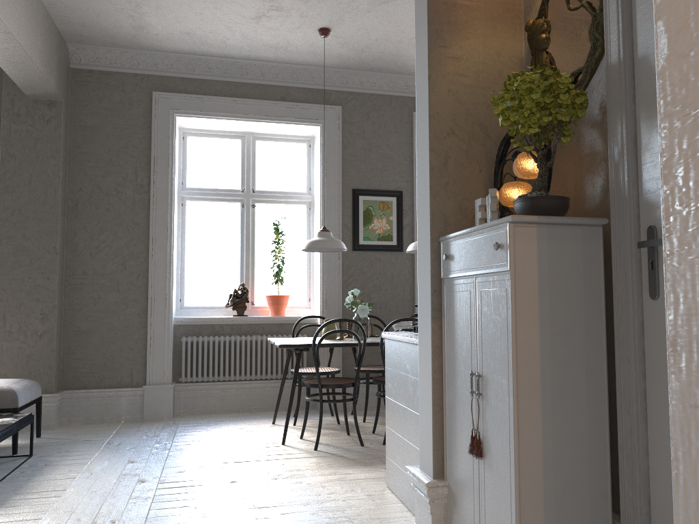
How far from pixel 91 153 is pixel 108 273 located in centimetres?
109

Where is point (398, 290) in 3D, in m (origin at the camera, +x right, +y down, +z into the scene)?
(0.23, 0.29, 6.03)

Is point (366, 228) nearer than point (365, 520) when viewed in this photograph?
No

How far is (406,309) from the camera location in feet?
19.8

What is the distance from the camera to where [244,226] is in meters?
6.06

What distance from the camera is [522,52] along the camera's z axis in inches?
108

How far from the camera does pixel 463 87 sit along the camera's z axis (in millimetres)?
2646

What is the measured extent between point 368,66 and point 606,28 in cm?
401

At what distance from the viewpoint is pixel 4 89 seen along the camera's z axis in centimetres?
508

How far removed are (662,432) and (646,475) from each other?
0.16 m

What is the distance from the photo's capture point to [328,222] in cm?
587

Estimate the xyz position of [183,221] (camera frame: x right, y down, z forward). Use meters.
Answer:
(-1.89, -0.40, 5.94)

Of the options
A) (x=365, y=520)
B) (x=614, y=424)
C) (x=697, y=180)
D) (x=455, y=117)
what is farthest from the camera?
(x=365, y=520)

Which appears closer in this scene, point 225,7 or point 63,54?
point 225,7

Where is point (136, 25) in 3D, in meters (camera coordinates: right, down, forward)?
(-1.96, -1.94, 4.95)

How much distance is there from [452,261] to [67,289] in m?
4.15

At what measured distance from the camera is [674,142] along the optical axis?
698mm

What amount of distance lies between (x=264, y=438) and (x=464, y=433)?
268 cm

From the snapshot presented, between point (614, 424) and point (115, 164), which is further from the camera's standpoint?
point (115, 164)

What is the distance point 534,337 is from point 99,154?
4743 mm

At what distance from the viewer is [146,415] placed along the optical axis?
209 inches

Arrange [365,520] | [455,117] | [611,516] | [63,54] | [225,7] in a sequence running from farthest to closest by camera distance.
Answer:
1. [63,54]
2. [225,7]
3. [365,520]
4. [455,117]
5. [611,516]

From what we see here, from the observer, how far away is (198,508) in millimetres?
3009
